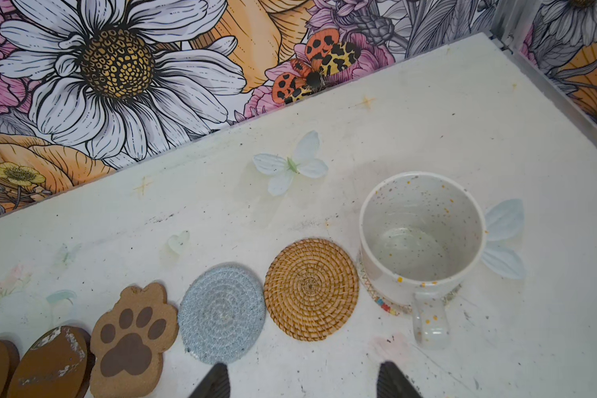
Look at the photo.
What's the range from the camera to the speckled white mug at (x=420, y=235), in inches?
11.2 in
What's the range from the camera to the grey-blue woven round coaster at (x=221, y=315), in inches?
12.0 in
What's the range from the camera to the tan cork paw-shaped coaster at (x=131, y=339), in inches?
12.5 in
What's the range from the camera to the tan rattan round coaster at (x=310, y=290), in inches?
11.7 in
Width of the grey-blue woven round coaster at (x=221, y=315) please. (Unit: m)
0.108 m
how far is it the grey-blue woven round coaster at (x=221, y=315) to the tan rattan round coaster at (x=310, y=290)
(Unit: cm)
10.5 cm
